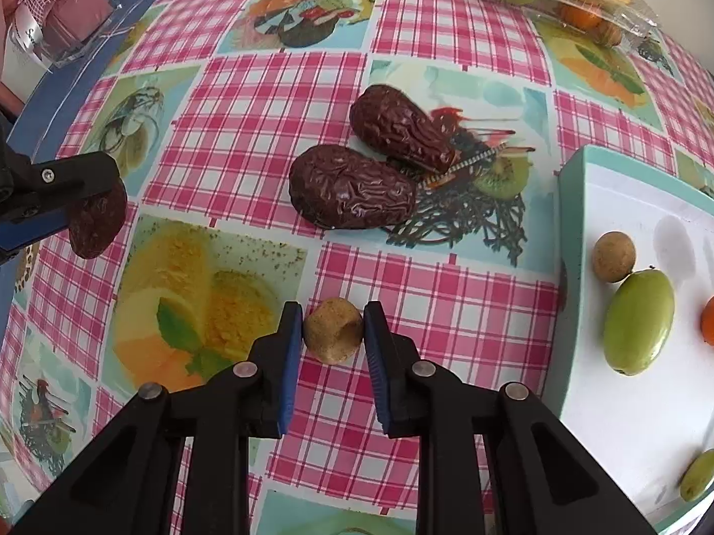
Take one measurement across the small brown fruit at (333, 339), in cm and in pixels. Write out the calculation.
Physical size ≈ 2.7 cm
Edges: (333, 297), (333, 365)
Apparent size = 365 - 297 = 68 px
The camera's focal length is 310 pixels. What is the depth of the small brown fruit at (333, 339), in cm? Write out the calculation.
Depth = focal length × physical size / apparent size = 310 × 2.7 / 68 = 12.3 cm
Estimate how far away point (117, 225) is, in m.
0.113
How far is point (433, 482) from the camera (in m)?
0.042
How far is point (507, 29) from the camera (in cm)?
16.5
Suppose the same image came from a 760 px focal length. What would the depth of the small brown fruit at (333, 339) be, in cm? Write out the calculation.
Depth = focal length × physical size / apparent size = 760 × 2.7 / 68 = 30.2 cm
